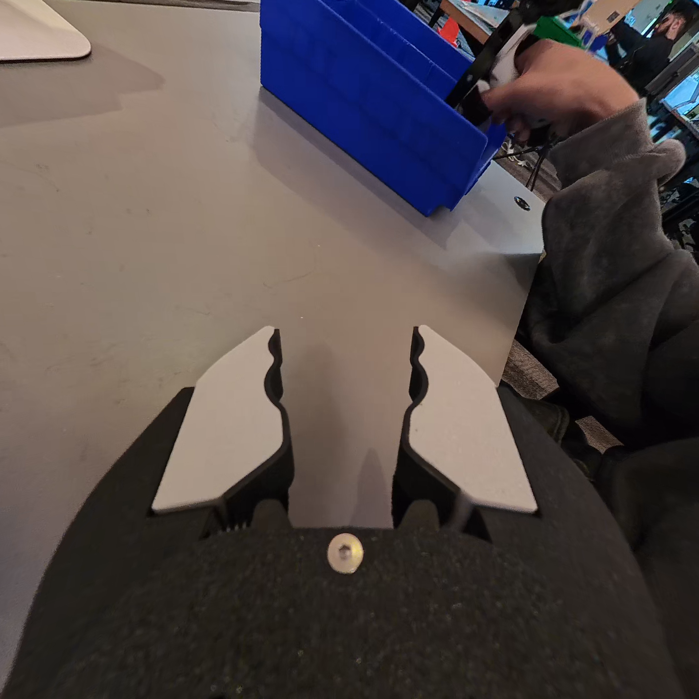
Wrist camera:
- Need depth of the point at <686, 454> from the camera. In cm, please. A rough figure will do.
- Estimated at 27 centimeters.
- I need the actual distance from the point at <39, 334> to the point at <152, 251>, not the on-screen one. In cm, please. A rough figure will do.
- It's about 8 centimeters.
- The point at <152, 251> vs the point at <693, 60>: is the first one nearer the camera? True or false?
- true
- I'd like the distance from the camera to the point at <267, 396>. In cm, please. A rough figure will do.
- It's 9 centimeters away.
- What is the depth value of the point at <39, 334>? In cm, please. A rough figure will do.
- Its depth is about 16 centimeters.
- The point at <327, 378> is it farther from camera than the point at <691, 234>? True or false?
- false
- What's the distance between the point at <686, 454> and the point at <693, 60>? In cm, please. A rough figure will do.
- Straight line: 382 centimeters.
